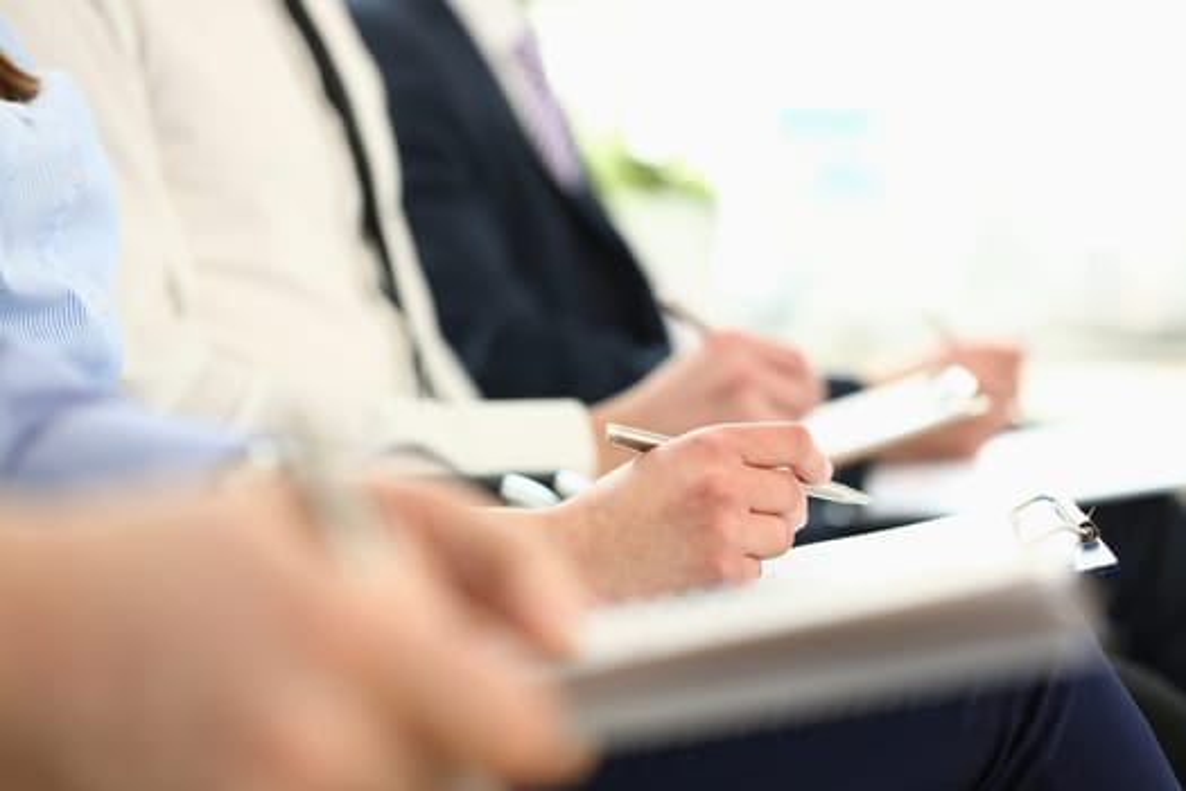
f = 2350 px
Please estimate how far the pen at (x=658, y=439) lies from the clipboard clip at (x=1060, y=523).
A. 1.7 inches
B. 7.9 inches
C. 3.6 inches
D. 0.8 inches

B

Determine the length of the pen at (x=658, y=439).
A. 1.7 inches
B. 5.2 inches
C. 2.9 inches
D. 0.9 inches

B

